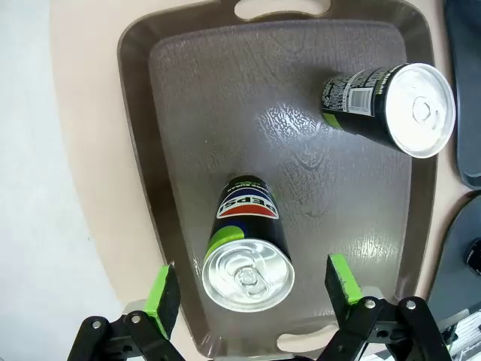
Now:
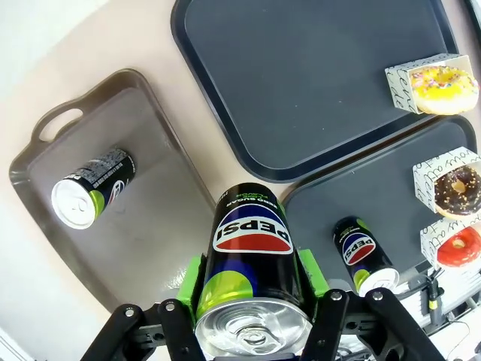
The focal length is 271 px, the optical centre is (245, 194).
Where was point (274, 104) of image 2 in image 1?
out of view
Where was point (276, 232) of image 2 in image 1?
moved
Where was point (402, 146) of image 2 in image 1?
out of view
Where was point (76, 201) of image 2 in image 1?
[432, 105]
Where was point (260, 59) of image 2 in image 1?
out of view
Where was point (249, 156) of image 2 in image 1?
[458, 153]
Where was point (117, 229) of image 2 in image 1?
[284, 192]
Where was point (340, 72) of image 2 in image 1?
out of view
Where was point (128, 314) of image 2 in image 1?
on the gripper
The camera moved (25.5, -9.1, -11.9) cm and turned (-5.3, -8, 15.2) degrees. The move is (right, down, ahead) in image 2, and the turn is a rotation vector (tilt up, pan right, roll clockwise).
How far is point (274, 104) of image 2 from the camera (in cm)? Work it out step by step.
Same point in image 1: out of view, so can't triangulate
Depth by eye ≈ 30.0 cm
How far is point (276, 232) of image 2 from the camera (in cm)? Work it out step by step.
Same point in image 1: it moved, so can't triangulate
Depth by eye ≈ 13.6 cm
